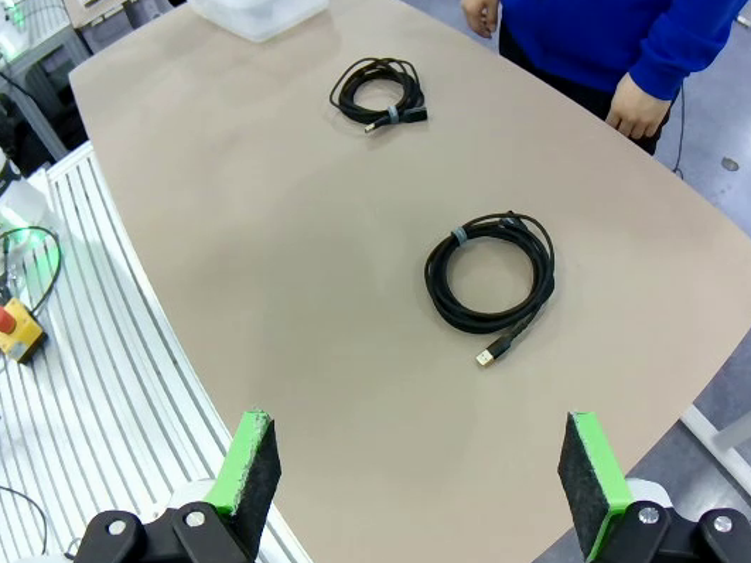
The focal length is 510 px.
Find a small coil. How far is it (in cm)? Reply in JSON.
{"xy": [396, 113], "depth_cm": 64.6}
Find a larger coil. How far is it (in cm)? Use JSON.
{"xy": [434, 277], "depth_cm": 51.2}
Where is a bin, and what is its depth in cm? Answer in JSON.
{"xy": [279, 2], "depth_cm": 74.6}
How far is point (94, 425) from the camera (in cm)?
62.7
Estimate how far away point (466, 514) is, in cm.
41.1
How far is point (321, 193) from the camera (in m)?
0.606
